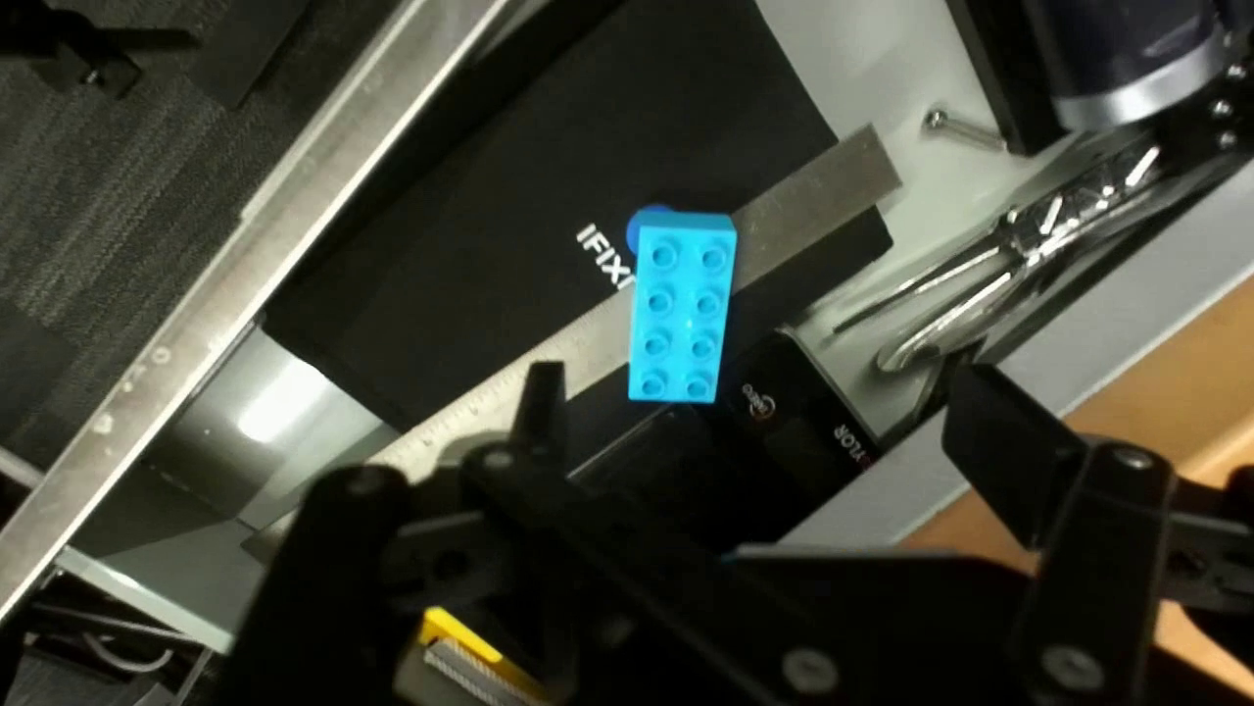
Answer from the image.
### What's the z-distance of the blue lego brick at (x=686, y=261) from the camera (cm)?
22.5 cm

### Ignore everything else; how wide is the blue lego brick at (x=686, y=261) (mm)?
30 mm

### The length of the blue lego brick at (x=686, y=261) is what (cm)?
6.3 cm

